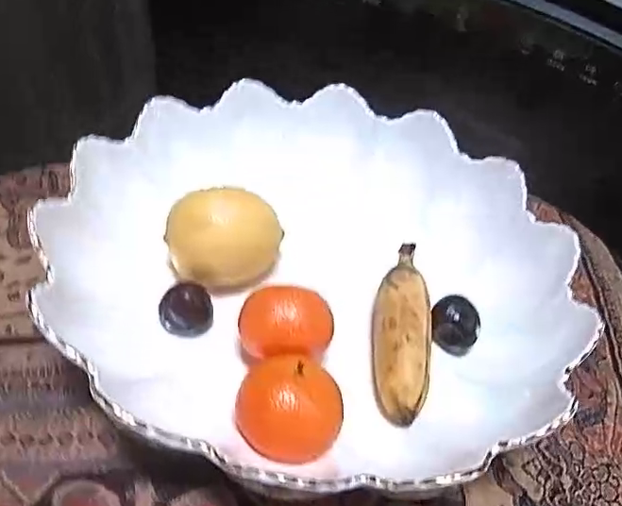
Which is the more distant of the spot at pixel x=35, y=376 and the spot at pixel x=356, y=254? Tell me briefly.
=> My answer is the spot at pixel x=356, y=254.
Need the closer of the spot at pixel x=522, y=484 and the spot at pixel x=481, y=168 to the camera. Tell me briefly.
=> The spot at pixel x=522, y=484 is closer to the camera.
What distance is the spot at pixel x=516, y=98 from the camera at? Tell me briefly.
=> The spot at pixel x=516, y=98 sits about 47.5 centimetres away.
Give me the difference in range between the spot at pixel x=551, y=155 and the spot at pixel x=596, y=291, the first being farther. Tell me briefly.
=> 10.4 centimetres.
